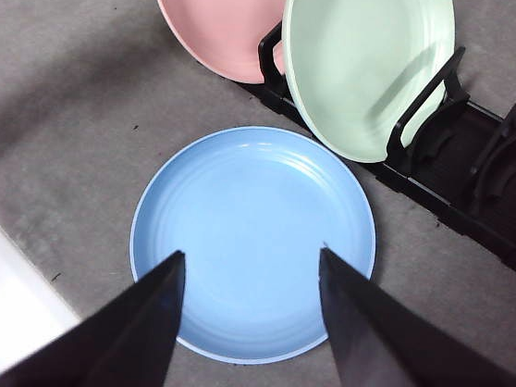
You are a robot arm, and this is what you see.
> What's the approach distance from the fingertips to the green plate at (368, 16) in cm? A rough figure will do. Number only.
29
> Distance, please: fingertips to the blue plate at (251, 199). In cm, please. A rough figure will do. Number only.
25
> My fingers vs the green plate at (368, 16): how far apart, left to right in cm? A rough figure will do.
right 10
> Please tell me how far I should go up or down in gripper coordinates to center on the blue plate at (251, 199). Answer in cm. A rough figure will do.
down 9
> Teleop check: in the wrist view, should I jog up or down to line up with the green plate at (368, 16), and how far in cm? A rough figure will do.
up 6
